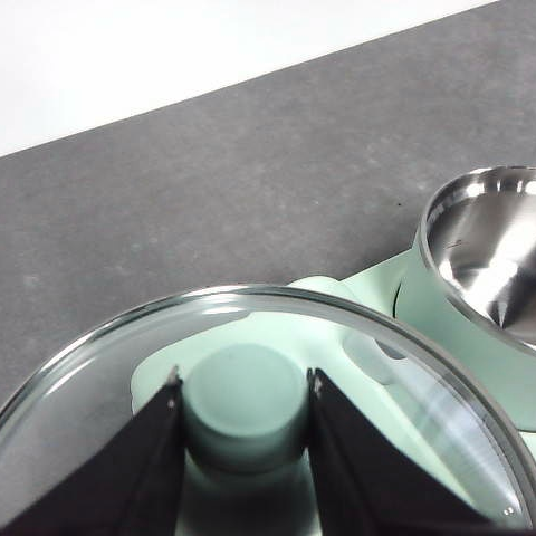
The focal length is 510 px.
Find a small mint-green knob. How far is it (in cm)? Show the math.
Pixel: (246, 391)
Edges: (245, 344), (245, 472)
Apparent size = 472 - 344 = 128 px
Physical size ≈ 2.9 cm
Distance = focal length * physical size / apparent size = 510 * 2.9 / 128 = 11.6 cm
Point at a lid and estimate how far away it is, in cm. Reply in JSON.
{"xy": [278, 329], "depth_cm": 18.8}
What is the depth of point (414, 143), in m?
0.597
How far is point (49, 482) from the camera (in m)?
0.152
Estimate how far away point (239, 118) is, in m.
0.628
